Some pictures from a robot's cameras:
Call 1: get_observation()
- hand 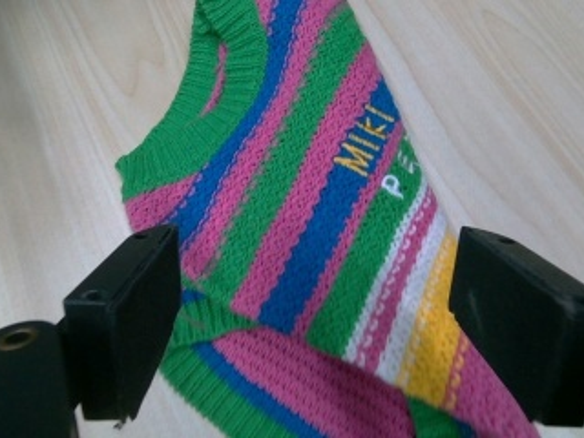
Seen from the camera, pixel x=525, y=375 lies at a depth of seven centimetres.
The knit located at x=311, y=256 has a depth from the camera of fifteen centimetres.
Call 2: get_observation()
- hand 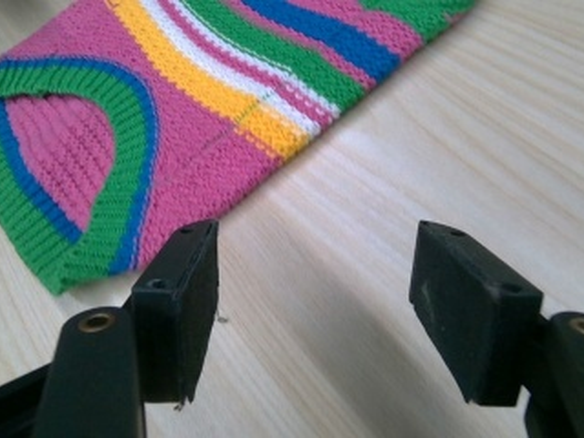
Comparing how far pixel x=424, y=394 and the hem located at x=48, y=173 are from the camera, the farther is the hem located at x=48, y=173.
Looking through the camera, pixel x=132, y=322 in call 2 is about seven centimetres away.
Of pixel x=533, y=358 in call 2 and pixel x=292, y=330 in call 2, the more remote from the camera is pixel x=292, y=330 in call 2.
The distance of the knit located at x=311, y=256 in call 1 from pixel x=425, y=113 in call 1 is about ten centimetres.
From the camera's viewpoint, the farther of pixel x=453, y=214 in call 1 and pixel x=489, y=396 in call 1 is pixel x=453, y=214 in call 1.
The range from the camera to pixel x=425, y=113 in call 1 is nineteen centimetres.
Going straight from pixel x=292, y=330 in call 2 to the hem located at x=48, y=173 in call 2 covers thirteen centimetres.
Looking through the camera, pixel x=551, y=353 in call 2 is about six centimetres away.
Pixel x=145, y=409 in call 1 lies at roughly sixteen centimetres from the camera.
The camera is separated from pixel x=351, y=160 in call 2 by sixteen centimetres.
